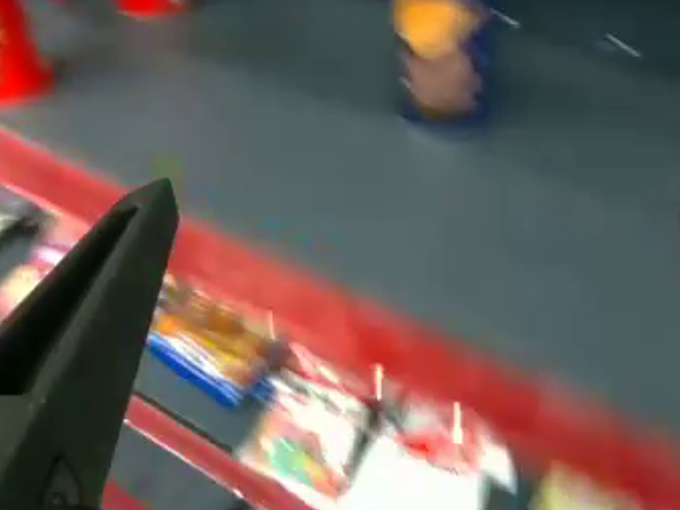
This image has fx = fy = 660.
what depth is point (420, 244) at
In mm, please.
Seen from the camera, point (420, 244) lies at a depth of 366 mm.
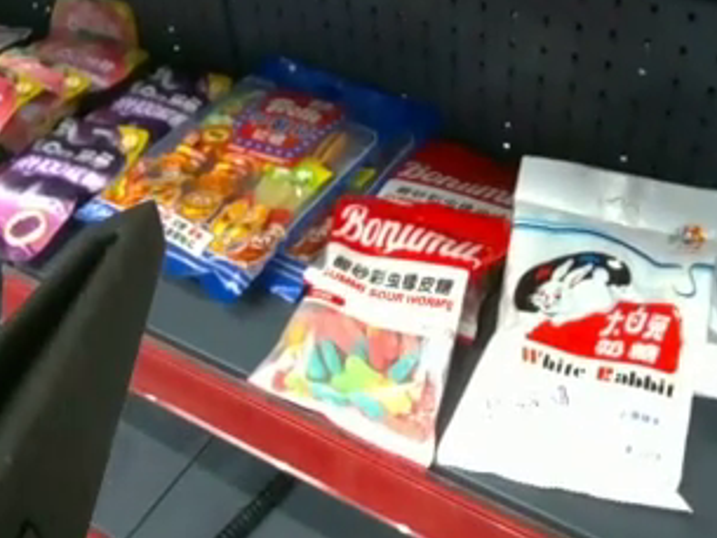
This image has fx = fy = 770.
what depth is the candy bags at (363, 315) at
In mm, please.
Seen from the camera, the candy bags at (363, 315) lies at a depth of 496 mm.
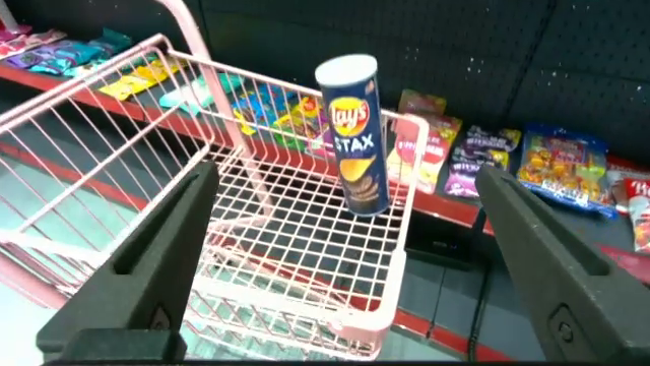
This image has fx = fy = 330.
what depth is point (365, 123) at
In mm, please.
Seen from the camera, point (365, 123) lies at a depth of 376 mm.
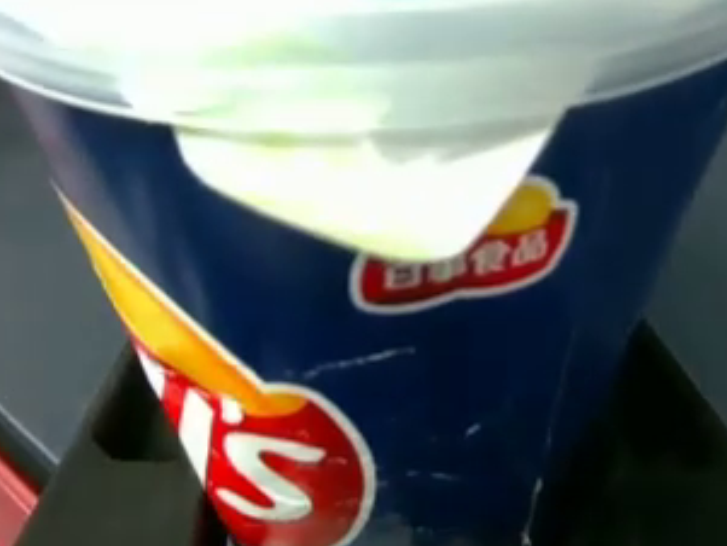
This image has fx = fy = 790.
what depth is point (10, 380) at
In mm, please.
Seen from the camera, point (10, 380) lies at a depth of 264 mm.
